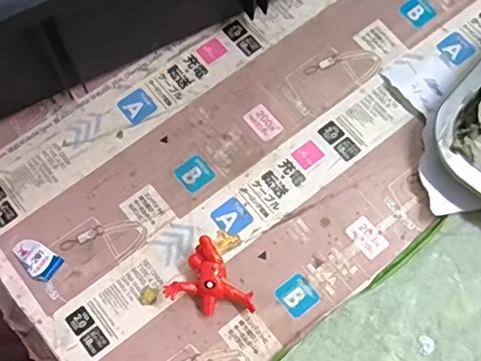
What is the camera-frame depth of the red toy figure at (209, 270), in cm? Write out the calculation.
Edge pixels: (187, 260), (256, 310)
Actual span across the line of sight ≈ 4.8 cm
Span in the image = √((256 - 187)² + (310 - 260)²) = 85 px
Focal length ≈ 520 px
Distance from the camera = focal length · actual span / span in the image = 520 · 4.8 / 85 = 29.4 cm
